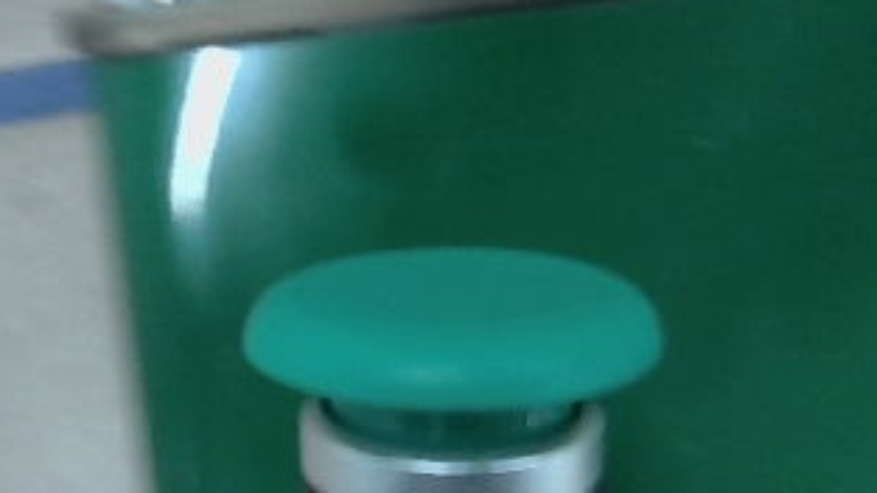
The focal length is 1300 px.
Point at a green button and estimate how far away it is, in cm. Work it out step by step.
Location: (413, 331)
Edge pixels: (245, 330), (659, 330)
Size in pixels = 659 − 245 = 414 px
Physical size ≈ 4.3 cm
Distance from the camera = focal length × physical size / size in pixels = 1300 × 4.3 / 414 = 13.5 cm
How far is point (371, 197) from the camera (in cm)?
17.6
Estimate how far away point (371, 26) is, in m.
0.170
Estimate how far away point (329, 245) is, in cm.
17.8
